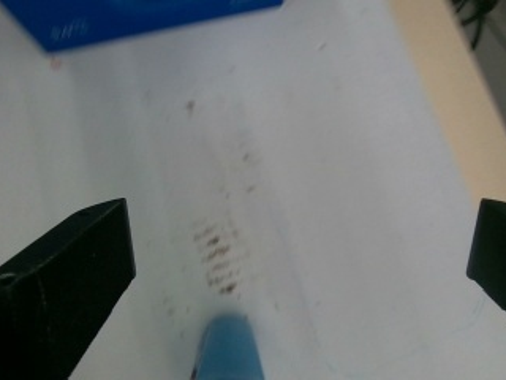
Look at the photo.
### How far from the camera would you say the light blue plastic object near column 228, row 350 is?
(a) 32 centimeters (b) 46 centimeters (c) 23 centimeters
(c)

